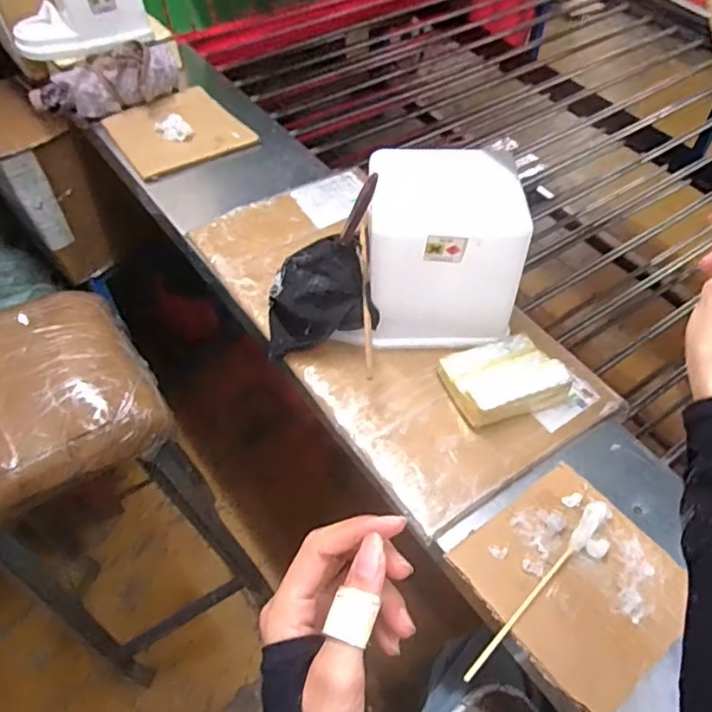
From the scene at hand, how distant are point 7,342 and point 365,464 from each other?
47.4 centimetres

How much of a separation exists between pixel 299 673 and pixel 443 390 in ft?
1.285

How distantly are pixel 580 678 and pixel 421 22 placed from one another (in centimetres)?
134.6

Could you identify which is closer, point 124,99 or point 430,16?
point 124,99

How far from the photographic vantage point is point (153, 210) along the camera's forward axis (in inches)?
34.28

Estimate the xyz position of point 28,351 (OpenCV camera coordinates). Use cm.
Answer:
(-38.8, -0.1, 73.3)

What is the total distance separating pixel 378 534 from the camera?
282mm

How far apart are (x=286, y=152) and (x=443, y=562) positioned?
64.8cm

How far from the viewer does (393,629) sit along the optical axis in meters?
0.282

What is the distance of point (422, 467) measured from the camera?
0.558 meters

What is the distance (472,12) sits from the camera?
4.517ft

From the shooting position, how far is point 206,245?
0.776 meters

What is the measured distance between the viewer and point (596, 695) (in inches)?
16.75

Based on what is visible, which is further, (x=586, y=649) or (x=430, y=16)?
(x=430, y=16)

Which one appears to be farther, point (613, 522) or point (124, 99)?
point (124, 99)

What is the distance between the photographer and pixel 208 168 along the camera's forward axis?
88.6cm

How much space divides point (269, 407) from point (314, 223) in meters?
0.800

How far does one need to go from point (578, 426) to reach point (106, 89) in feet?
2.766

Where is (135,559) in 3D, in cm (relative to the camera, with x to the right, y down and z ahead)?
(-48.9, 46.0, 131.0)

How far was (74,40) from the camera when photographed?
0.970m

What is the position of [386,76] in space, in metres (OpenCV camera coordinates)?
(0.069, -0.564, 1.260)

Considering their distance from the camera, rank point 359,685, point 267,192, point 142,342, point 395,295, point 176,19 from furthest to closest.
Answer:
point 142,342
point 176,19
point 267,192
point 395,295
point 359,685

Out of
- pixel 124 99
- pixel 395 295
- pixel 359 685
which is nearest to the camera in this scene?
pixel 359 685
